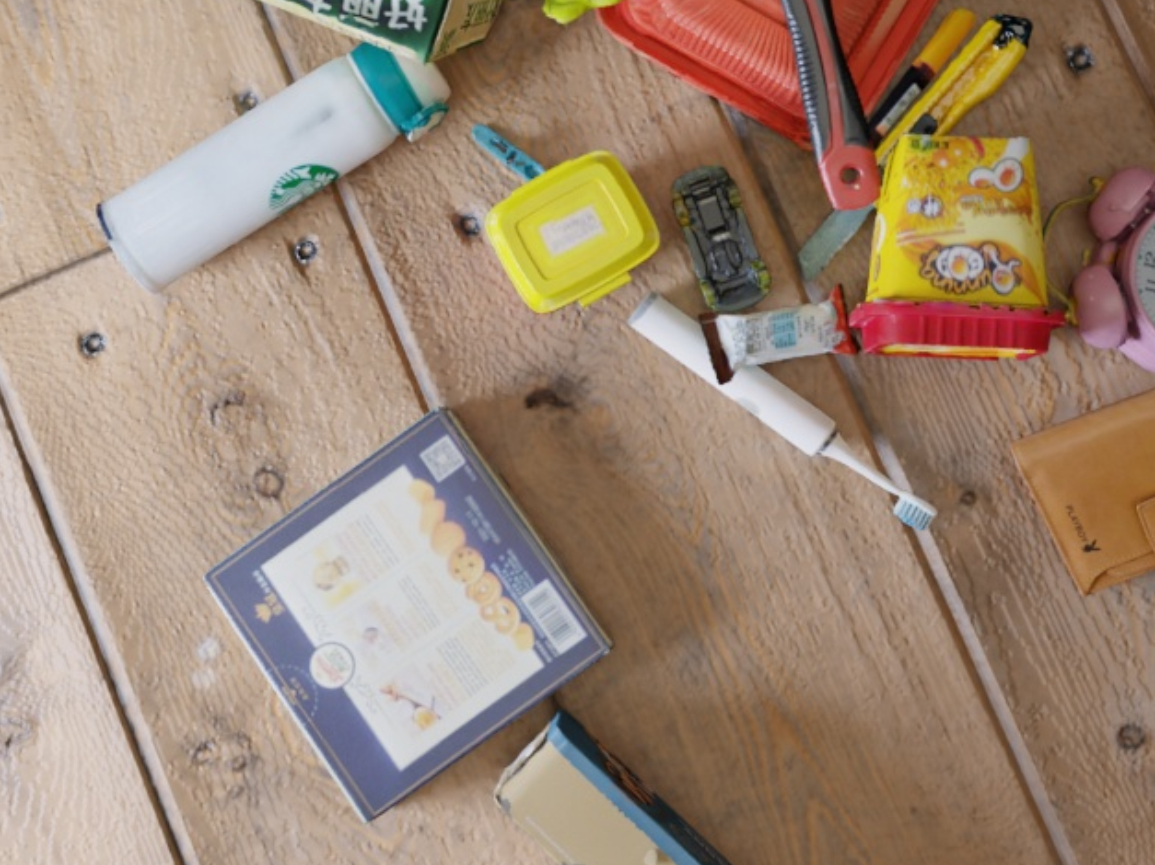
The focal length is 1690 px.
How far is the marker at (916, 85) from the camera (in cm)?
105.6
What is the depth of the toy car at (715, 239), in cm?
104.2
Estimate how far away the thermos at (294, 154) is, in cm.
104.8
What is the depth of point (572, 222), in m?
0.986
